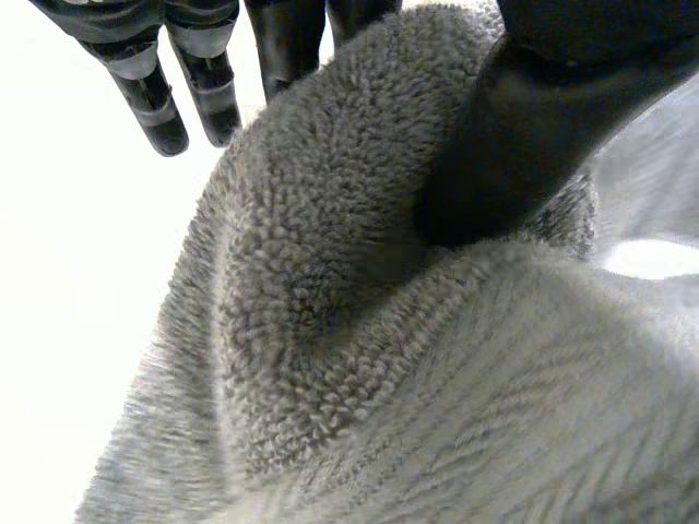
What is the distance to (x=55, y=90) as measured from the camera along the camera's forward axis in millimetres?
551

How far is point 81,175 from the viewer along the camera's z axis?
0.591 m

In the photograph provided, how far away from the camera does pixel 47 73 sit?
54.3 centimetres

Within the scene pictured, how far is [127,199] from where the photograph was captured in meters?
0.621

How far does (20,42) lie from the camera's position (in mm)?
522

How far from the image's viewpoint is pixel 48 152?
22.41 inches

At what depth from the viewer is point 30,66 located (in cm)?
53.3

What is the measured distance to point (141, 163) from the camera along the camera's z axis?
2.026 feet

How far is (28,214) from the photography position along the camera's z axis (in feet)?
1.893
